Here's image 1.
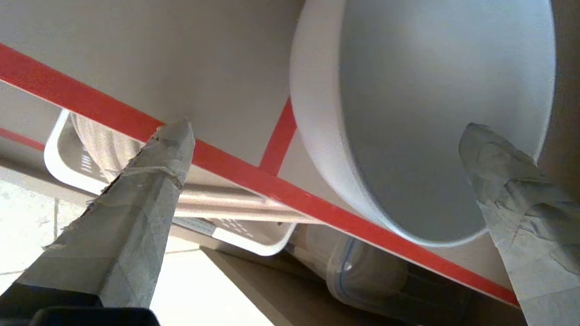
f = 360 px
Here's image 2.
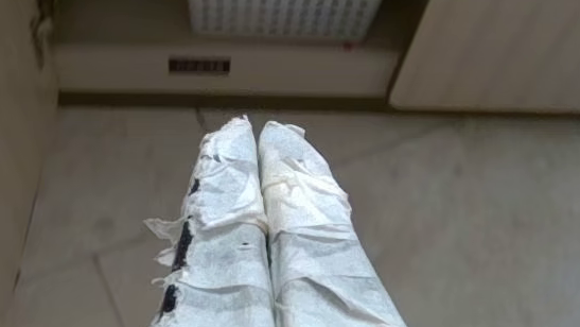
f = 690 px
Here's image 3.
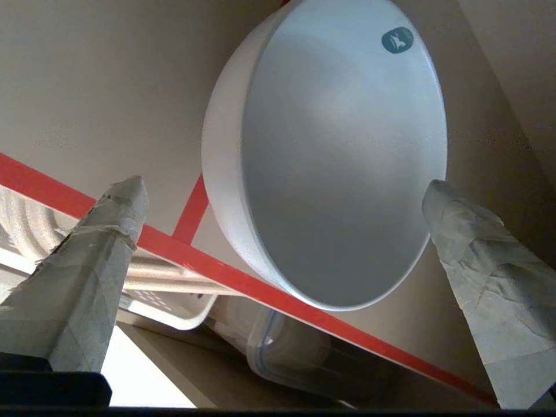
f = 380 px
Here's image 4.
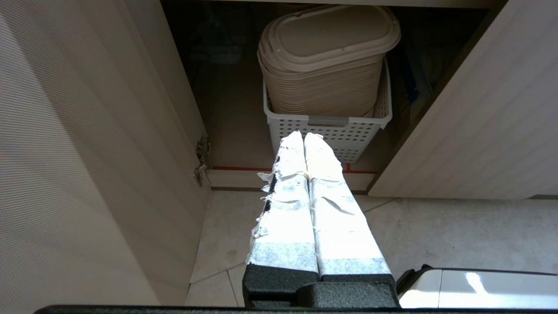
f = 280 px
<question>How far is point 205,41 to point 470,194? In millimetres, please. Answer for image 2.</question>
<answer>366</answer>
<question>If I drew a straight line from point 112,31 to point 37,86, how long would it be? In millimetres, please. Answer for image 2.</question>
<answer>152</answer>
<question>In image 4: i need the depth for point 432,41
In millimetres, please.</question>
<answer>608</answer>
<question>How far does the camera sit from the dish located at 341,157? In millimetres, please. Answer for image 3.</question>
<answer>181</answer>
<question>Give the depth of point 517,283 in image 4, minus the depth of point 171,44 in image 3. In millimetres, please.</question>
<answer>277</answer>
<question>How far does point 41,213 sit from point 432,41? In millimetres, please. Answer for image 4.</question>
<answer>717</answer>
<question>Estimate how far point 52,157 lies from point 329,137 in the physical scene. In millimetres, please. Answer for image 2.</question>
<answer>342</answer>
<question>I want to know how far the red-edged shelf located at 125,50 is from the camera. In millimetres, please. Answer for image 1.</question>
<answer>118</answer>
